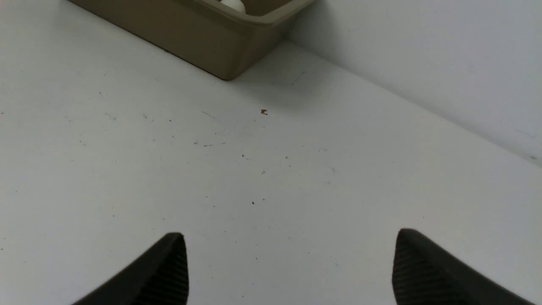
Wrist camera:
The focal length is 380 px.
- Can you measure the surface at (x=78, y=242) to the surface at (x=155, y=202)? Measure in cm.
- 5.9 centimetres.
- What depth would a depth sensor at the camera report for the surface at (x=44, y=23)? Measure in cm.
- 41.9 centimetres.
- For this image, is the surface at (x=208, y=109) less than 100 centimetres away from the camera?
- Yes.
- Guess how far the surface at (x=78, y=242) is from the lens. Measure in cm.
- 24.6 centimetres.
- How far into the scene is the surface at (x=172, y=272), counting from the camera? Measure in cm.
- 10.2 centimetres.
- Need the farther of the surface at (x=281, y=284) and the surface at (x=171, y=125) from the camera.
- The surface at (x=171, y=125).
- Range to the surface at (x=155, y=202)? Measure in cm.
- 28.9 centimetres.
